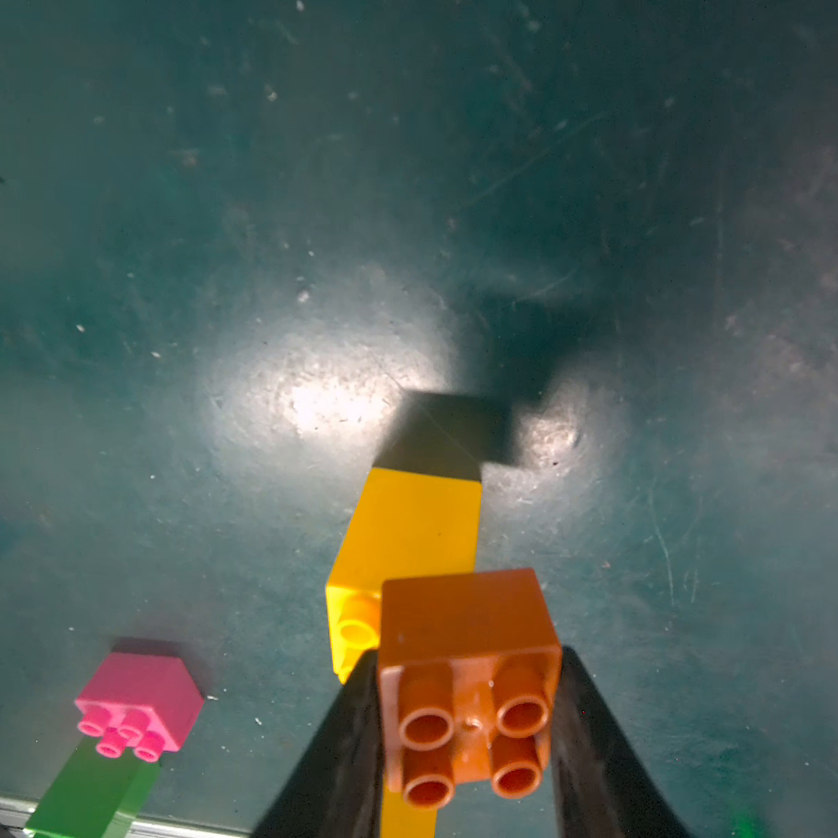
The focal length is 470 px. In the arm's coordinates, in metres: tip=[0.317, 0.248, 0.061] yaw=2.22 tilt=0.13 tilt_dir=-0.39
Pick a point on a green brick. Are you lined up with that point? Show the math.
Green brick: at (93, 801)
Where the gripper would land: (454, 681)
Error right in the image ≈ -0.167 m
Error up in the image ≈ -0.158 m
Image right, in the arm's axes = (cos(yaw), sin(yaw)) = (cos(2.22), sin(2.22)) = (-0.605, 0.797)
Image up, in the arm's axes = (-sin(yaw), cos(yaw)) = (-0.797, -0.605)
Move = error right · image right + error up · image up = -0.167 · (-0.605, 0.797) + (-0.158) · (-0.797, -0.605) = (0.227, -0.038) m
Goal = tip + move = (0.317, 0.248) + (0.227, -0.038) = (0.544, 0.210) m
Length of the move = √(0.227² + (-0.038)²) = 0.230 m
Lined up (within 0.02 m)? 0.230 ≥ 0.02, so no
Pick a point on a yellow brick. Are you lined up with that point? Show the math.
Yellow brick: at (414, 519)
Where the gripper would land: (454, 681)
Error right in the image ≈ -0.015 m
Error up in the image ≈ 0.009 m
Image right, in the arm's axes = (cos(yaw), sin(yaw)) = (cos(2.22), sin(2.22)) = (-0.605, 0.797)
Image up, in the arm's axes = (-sin(yaw), cos(yaw)) = (-0.797, -0.605)
Move = error right · image right + error up · image up = -0.015 · (-0.605, 0.797) + 0.009 · (-0.797, -0.605) = (0.002, -0.017) m
Goal = tip + move = (0.317, 0.248) + (0.002, -0.017) = (0.319, 0.231) m
Length of the move = √(0.002² + (-0.017)²) = 0.017 m
Lined up (within 0.02 m)? 0.017 < 0.02, so yes
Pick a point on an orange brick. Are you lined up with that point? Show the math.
Orange brick: at (470, 647)
Where the gripper would land: (454, 681)
Error right in the image ≈ 0.003 m
Error up in the image ≈ 0.023 m
Image right, in the arm's axes = (cos(yaw), sin(yaw)) = (cos(2.22), sin(2.22)) = (-0.605, 0.797)
Image up, in the arm's axes = (-sin(yaw), cos(yaw)) = (-0.797, -0.605)
Move = error right · image right + error up · image up = 0.003 · (-0.605, 0.797) + 0.023 · (-0.797, -0.605) = (-0.020, -0.012) m
Goal = tip + move = (0.317, 0.248) + (-0.020, -0.012) = (0.297, 0.236) m
Length of the move = √((-0.020)² + (-0.012)²) = 0.023 m
Lined up (within 0.02 m)? 0.023 ≥ 0.02, so no
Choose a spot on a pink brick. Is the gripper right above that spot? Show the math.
Pink brick: at (140, 702)
Where the gripper would land: (454, 681)
Error right in the image ≈ -0.125 m
Error up in the image ≈ -0.090 m
Image right, in the arm's axes = (cos(yaw), sin(yaw)) = (cos(2.22), sin(2.22)) = (-0.605, 0.797)
Image up, in the arm's axes = (-sin(yaw), cos(yaw)) = (-0.797, -0.605)
Move = error right · image right + error up · image up = -0.125 · (-0.605, 0.797) + (-0.090) · (-0.797, -0.605) = (0.147, -0.045) m
Goal = tip + move = (0.317, 0.248) + (0.147, -0.045) = (0.464, 0.203) m
Length of the move = √(0.147² + (-0.045)²) = 0.154 m
Lined up (within 0.02 m)? 0.154 ≥ 0.02, so no
